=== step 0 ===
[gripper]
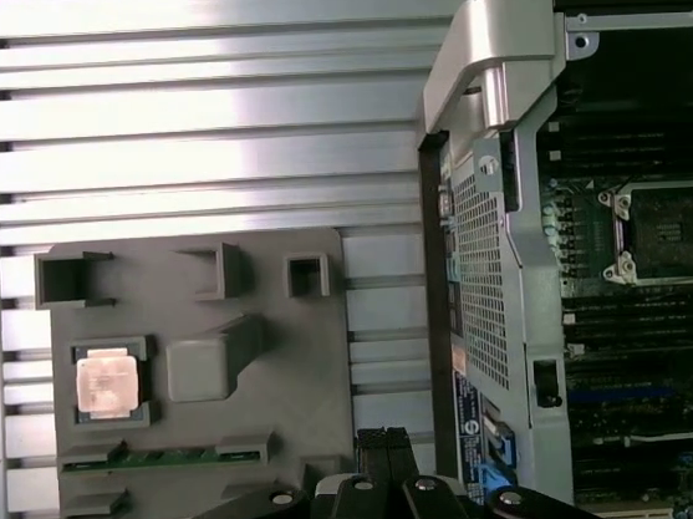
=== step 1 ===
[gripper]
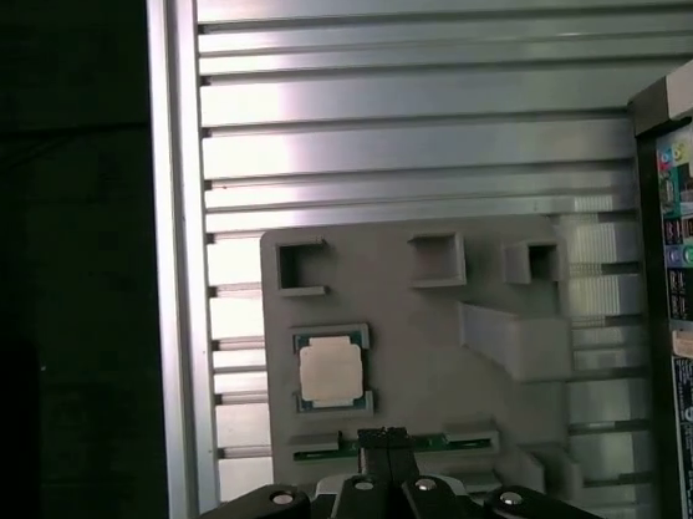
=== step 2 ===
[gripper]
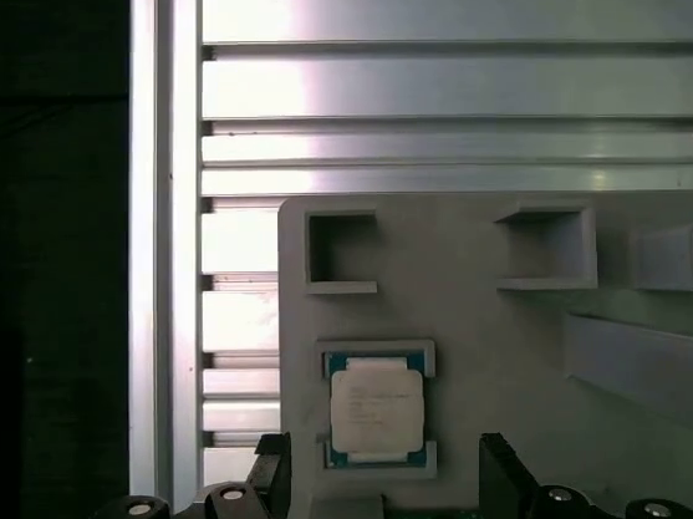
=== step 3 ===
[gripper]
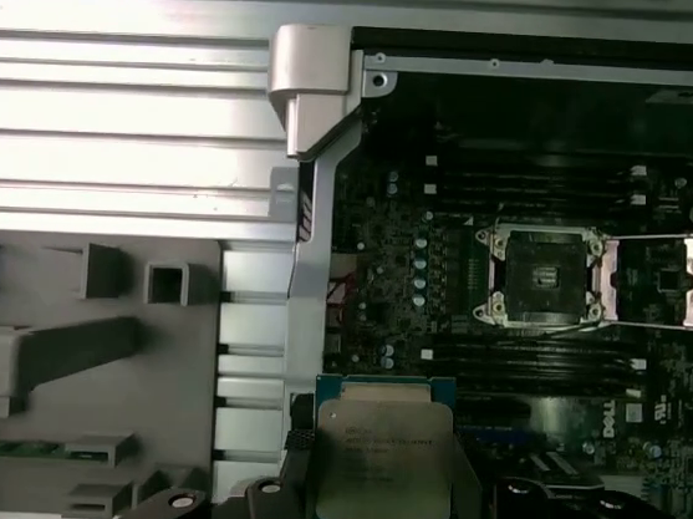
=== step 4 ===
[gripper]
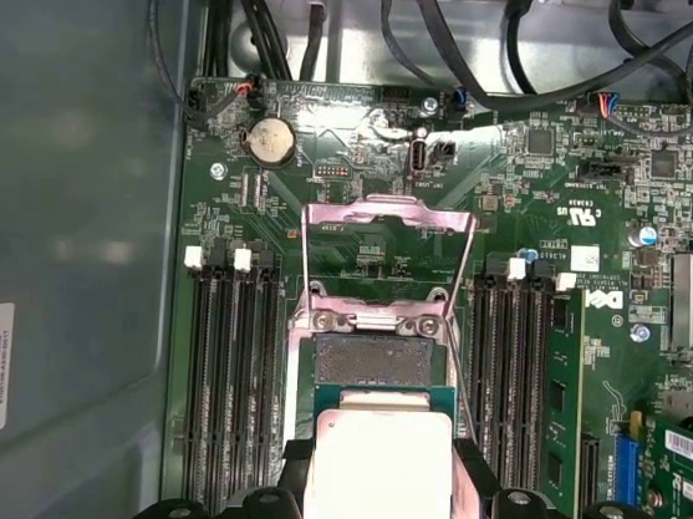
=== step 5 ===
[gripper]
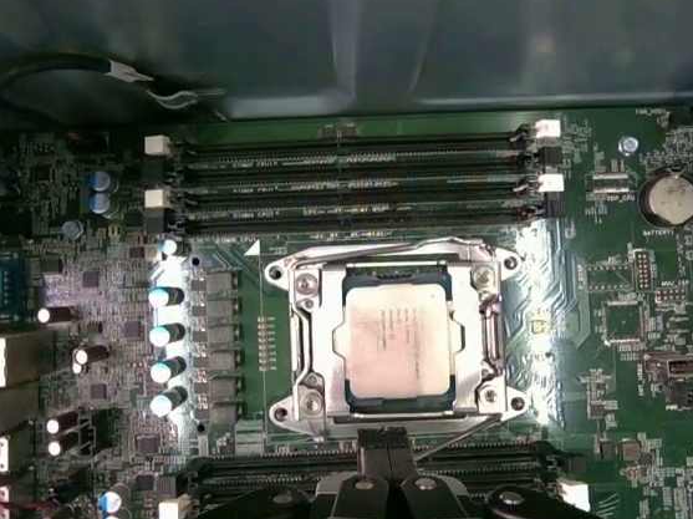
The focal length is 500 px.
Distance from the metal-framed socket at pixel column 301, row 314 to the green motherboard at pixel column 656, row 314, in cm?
14.3 centimeters.
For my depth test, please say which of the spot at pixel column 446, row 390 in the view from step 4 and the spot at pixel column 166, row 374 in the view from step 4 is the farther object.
The spot at pixel column 166, row 374 in the view from step 4.
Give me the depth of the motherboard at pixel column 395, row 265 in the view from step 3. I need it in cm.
35.6 centimeters.
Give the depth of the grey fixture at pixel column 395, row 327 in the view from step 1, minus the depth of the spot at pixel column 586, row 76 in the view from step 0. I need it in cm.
8.2 centimeters.
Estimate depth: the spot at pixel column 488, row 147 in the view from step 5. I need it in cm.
19.7 centimeters.
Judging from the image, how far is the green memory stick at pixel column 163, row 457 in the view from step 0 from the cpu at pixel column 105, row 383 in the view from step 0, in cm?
6.7 centimeters.
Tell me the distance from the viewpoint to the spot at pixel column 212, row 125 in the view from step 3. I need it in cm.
38.7 centimeters.
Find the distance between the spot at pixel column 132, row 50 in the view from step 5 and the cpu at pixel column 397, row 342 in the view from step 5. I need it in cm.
13.3 centimeters.
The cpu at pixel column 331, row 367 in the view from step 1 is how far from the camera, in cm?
34.6 centimeters.
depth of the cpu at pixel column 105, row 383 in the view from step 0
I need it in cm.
35.1 centimeters.
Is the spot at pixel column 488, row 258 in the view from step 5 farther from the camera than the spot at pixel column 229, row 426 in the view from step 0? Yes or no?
No.
